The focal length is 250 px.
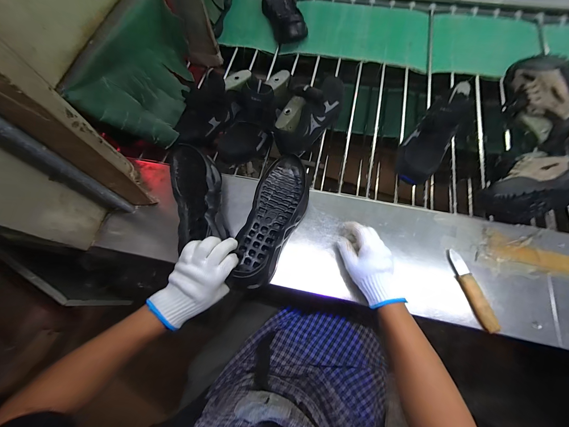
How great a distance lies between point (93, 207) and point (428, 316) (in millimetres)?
724

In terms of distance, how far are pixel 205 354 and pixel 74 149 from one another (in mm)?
490

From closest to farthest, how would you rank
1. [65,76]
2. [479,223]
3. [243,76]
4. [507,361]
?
[65,76], [479,223], [243,76], [507,361]

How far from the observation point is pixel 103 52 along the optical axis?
50.0cm

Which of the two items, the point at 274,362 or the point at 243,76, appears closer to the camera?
the point at 274,362

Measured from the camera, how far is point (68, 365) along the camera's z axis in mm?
346

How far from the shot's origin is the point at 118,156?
53.7 cm

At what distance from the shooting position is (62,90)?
0.436 metres

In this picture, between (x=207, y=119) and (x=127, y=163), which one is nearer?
(x=127, y=163)

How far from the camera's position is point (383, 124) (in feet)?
3.427

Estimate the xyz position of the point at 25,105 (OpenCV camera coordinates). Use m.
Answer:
(-0.325, -0.135, 0.312)

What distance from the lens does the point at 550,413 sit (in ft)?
2.724

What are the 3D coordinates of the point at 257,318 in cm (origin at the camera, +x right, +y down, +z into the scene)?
(-6.9, 26.9, 63.8)

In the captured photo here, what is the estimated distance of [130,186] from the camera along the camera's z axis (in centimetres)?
51.4

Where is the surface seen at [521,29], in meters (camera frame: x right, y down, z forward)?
(0.751, -0.584, 0.794)

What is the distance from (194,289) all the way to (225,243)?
0.093m

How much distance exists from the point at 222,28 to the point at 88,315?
3.359ft

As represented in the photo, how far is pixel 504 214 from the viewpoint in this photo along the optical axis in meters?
0.546

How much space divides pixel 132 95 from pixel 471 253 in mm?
814

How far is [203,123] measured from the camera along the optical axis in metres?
0.632

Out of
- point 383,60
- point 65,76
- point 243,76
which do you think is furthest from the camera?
point 383,60

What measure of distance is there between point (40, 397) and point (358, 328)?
565 millimetres

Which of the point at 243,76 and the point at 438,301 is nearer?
the point at 438,301
